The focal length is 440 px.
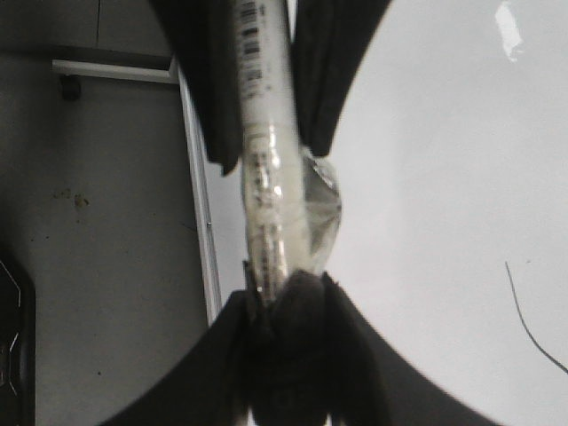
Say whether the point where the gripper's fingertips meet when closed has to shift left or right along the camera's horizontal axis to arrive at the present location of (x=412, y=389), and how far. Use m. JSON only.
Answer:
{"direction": "right", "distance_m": 0.017}

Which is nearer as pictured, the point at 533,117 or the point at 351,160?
the point at 533,117

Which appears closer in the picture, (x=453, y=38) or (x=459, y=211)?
(x=459, y=211)

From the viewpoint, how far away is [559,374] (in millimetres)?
252

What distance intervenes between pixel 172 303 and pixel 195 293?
0.191 ft

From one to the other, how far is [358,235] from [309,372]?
0.800 ft

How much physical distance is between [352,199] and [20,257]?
2.813 ft

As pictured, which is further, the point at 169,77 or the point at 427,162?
the point at 169,77

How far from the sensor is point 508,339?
0.883 ft

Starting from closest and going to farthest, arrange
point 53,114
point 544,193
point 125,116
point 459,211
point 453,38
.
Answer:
point 544,193 → point 459,211 → point 453,38 → point 53,114 → point 125,116

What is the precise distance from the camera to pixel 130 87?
1.184m

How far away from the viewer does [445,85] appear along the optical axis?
315mm

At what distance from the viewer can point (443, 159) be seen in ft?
1.009

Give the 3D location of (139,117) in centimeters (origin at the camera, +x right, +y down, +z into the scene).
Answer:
(-37.5, -22.6, 116.3)

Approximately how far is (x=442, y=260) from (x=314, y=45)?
24.2 centimetres

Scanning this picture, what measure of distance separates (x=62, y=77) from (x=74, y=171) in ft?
0.827

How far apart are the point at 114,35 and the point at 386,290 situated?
0.974 metres

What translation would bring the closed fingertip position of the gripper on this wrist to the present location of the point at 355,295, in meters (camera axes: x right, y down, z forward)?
(0.052, 0.038, 0.211)

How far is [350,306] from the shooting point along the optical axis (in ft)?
0.322

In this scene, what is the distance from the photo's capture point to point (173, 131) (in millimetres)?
1182

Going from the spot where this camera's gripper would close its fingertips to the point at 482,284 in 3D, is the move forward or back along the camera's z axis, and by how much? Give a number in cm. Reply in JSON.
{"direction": "forward", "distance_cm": 16.6}

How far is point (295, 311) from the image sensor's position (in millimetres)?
97

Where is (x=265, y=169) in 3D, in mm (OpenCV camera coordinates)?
(-4, -8, 103)

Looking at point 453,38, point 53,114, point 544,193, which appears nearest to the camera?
point 544,193

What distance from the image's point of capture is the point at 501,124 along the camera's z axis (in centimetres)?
29.1

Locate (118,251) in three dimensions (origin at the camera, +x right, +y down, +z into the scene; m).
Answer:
(-0.377, 0.113, 1.016)

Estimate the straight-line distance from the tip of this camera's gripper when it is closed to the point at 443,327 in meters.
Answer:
0.209
